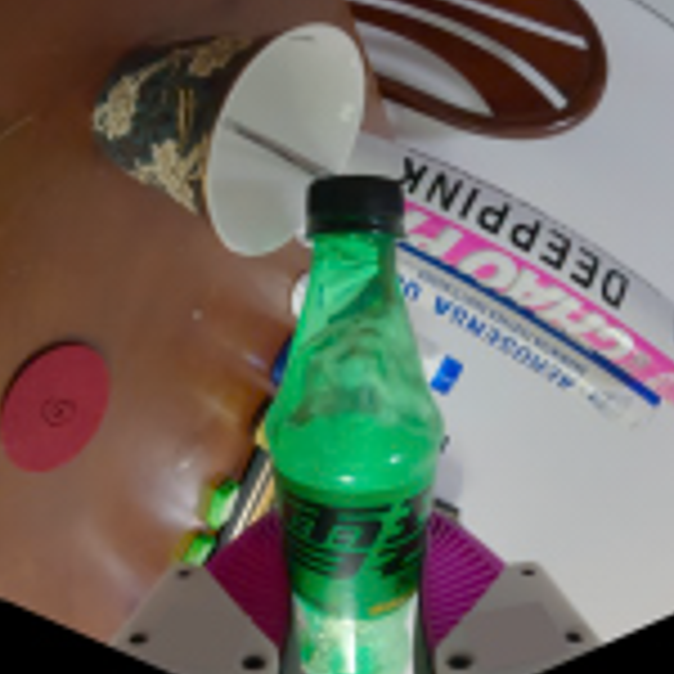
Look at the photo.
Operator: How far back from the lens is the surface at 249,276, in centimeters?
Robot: 34.4 centimeters.
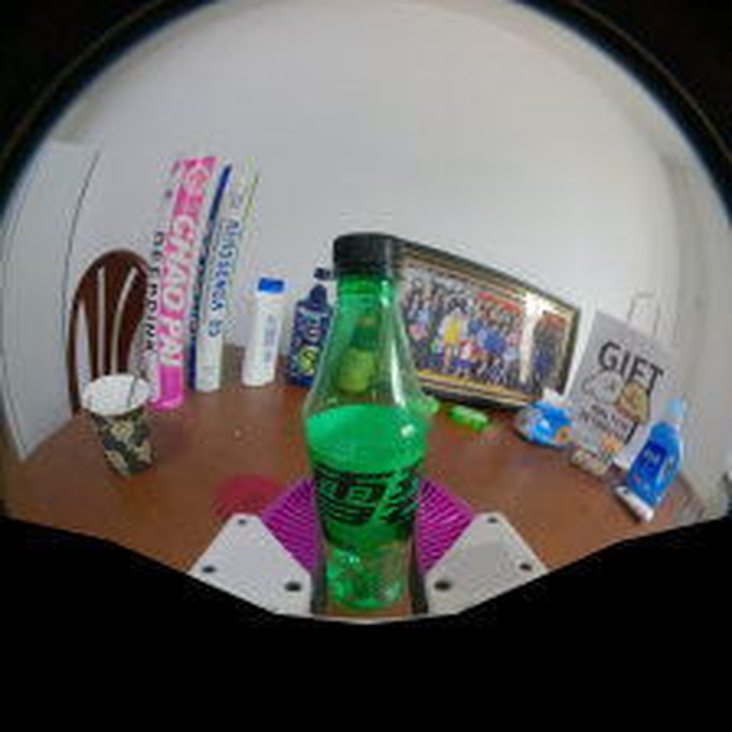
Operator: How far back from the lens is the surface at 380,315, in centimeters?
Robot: 9.8 centimeters.
